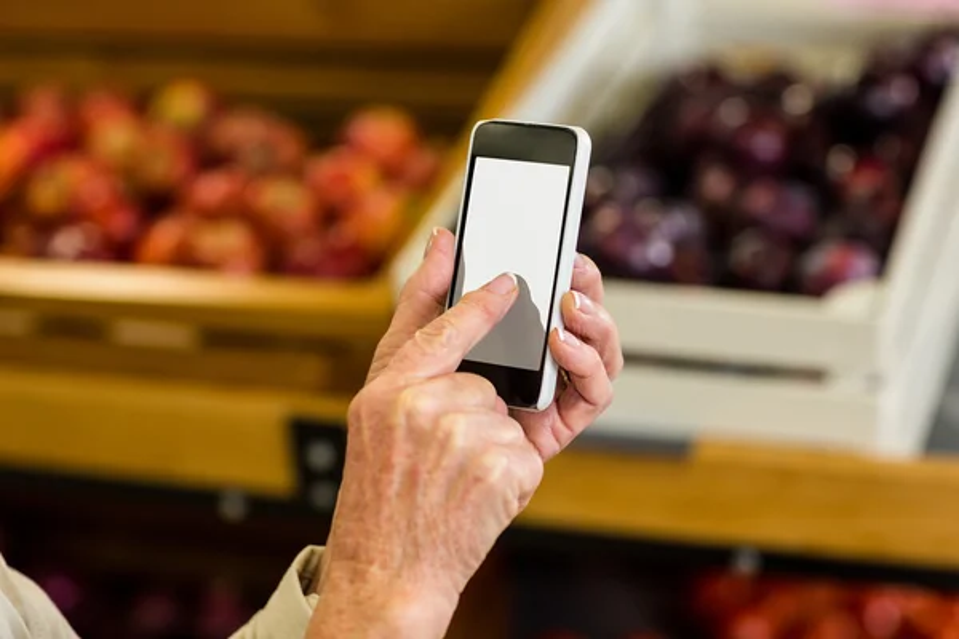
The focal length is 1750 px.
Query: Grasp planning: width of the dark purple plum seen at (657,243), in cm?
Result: About 5.1 centimetres
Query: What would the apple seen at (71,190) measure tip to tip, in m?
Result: About 0.076 metres
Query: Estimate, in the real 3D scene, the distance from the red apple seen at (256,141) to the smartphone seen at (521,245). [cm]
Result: About 81.7 centimetres
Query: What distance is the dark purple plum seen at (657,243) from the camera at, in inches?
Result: About 44.5 inches
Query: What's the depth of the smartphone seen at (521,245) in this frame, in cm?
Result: About 65.2 centimetres
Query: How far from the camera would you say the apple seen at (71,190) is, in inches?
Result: About 54.0 inches
